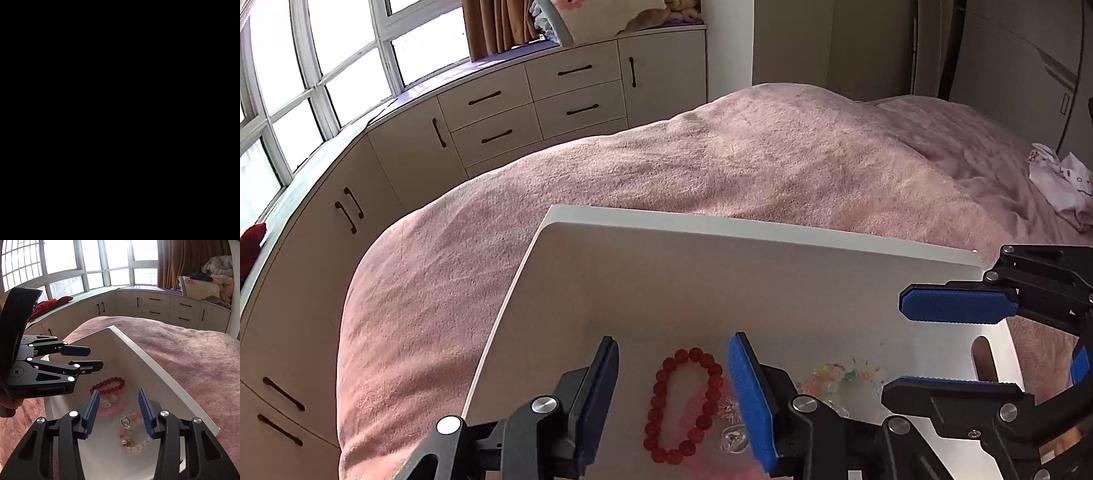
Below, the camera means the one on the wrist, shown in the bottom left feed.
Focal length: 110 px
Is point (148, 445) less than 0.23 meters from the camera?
yes

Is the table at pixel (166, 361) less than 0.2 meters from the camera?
no

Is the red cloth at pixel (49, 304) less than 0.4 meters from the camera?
no

